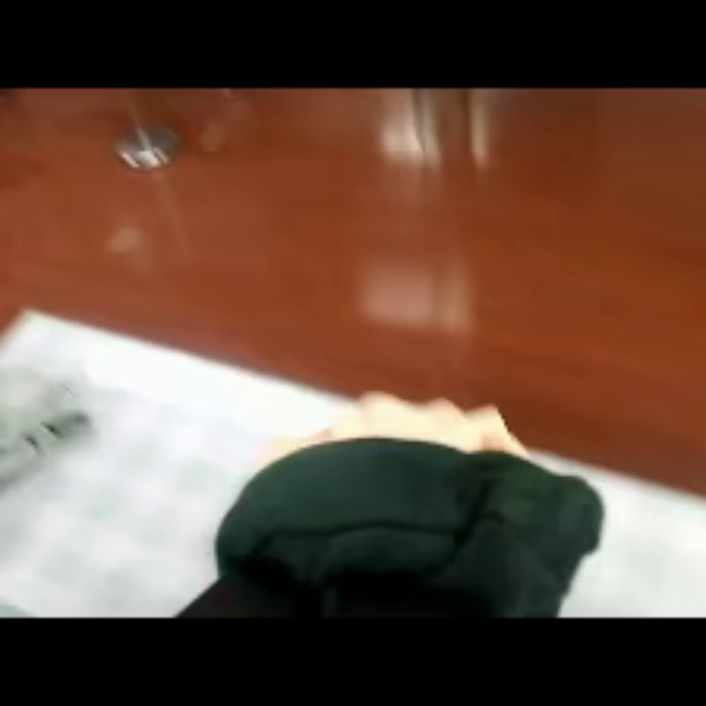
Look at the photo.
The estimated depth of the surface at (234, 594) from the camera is 14.0 centimeters.
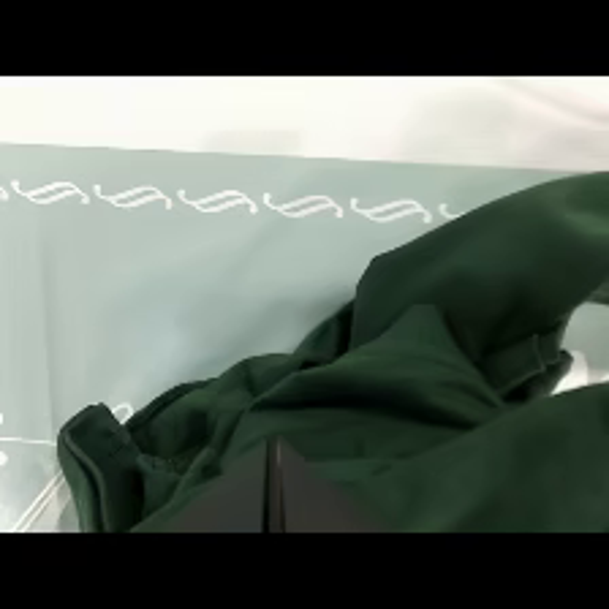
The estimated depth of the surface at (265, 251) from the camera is 27.6 centimeters.
